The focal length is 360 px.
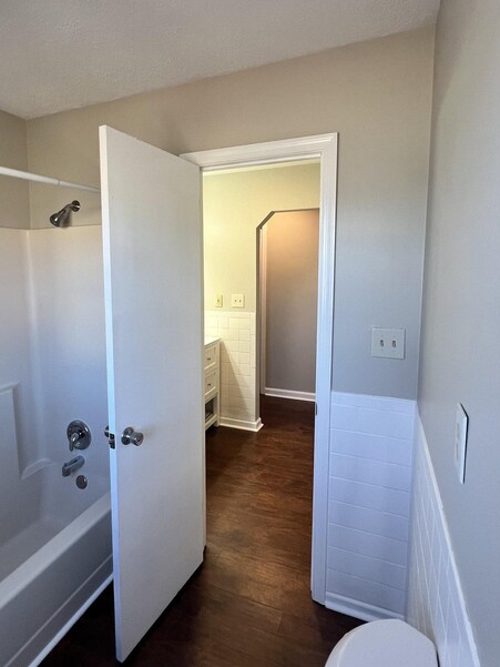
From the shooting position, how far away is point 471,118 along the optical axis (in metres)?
0.72

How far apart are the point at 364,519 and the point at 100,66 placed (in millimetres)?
2222

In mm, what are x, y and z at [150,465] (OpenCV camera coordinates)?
(-408, 520, 1463)

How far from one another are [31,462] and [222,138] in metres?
2.02

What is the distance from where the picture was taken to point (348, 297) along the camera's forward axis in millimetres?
1538

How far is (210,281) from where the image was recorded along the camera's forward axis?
11.3ft

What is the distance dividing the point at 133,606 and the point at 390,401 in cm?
129

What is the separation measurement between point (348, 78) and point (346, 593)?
7.06ft

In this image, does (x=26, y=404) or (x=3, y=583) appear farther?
(x=26, y=404)

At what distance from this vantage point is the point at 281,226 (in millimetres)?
4134

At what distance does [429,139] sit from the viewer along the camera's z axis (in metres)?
1.37

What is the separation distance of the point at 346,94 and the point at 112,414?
4.93ft

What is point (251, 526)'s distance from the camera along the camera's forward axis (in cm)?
224

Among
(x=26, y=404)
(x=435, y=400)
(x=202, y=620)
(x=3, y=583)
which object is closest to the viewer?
(x=435, y=400)

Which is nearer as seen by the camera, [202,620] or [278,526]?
[202,620]

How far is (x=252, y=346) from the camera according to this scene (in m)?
3.43

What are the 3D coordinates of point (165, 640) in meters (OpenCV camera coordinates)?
(-0.36, 1.24, 1.55)

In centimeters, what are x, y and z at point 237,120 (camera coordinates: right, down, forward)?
(-6, -95, 155)

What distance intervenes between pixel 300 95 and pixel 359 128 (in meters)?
0.28

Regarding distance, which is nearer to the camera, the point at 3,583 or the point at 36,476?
the point at 3,583

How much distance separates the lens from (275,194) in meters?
3.10

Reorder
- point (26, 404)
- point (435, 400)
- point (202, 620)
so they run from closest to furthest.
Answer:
point (435, 400) < point (202, 620) < point (26, 404)

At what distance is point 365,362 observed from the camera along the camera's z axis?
1.57 metres
